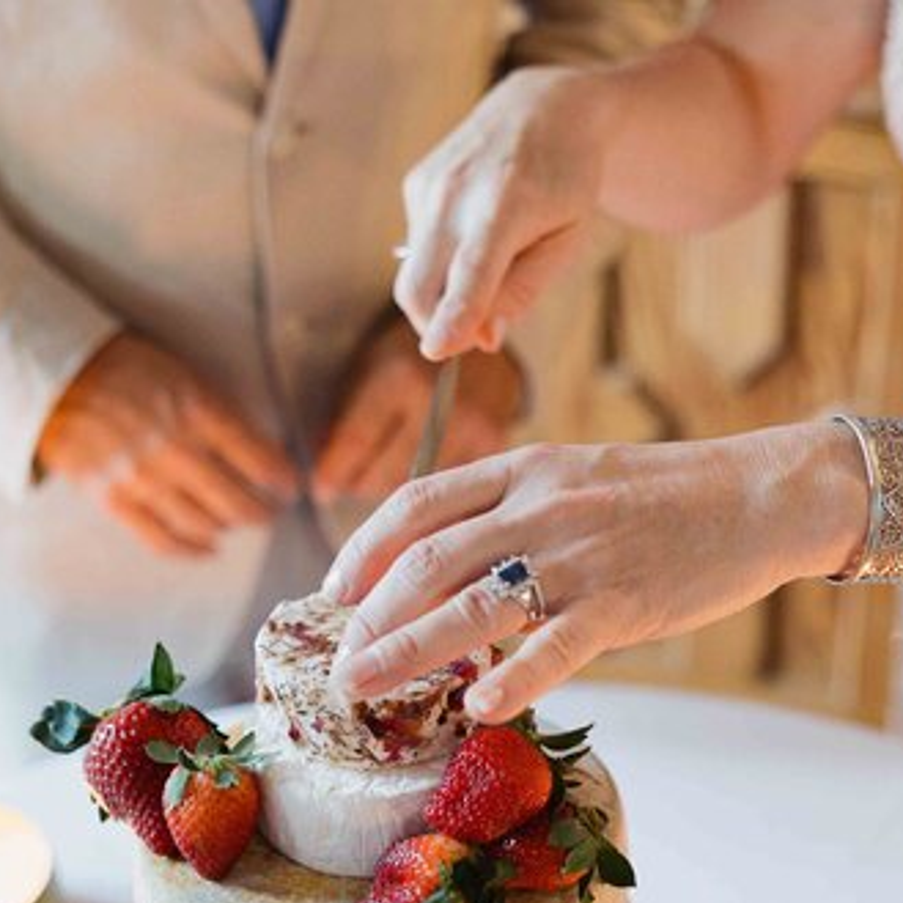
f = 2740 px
<question>How far back from the lens is the strawberry at (130,747)? Use a full sentence.</question>
<answer>The scene depth at the strawberry at (130,747) is 92.4 centimetres.</answer>
